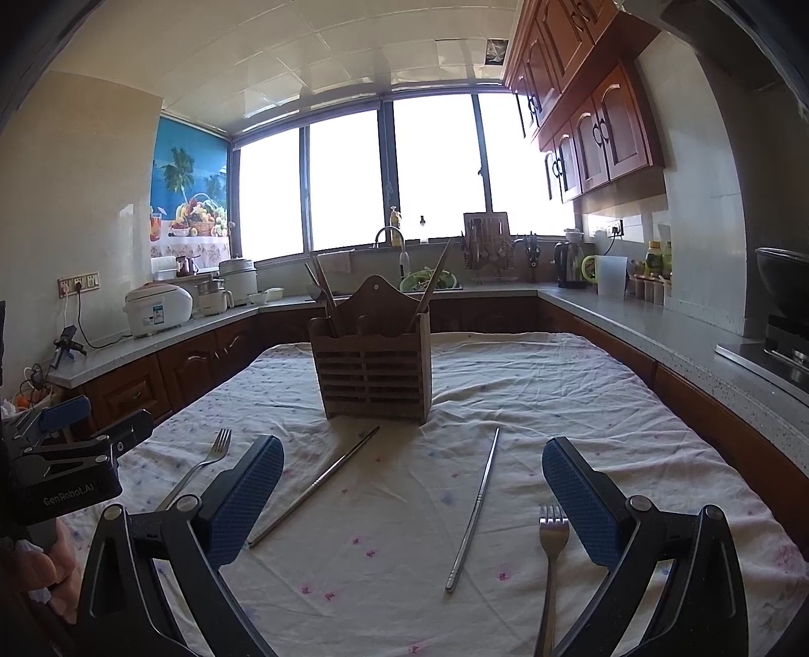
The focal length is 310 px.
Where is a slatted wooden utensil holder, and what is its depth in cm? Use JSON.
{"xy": [374, 370], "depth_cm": 38.3}
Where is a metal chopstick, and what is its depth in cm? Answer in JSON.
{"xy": [335, 466], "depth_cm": 30.1}
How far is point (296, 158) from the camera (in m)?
1.990
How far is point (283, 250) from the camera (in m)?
2.201
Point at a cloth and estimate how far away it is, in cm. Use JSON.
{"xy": [352, 575], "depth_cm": 17.3}
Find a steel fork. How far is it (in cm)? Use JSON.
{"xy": [220, 448], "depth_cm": 32.9}
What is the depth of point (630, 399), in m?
0.361
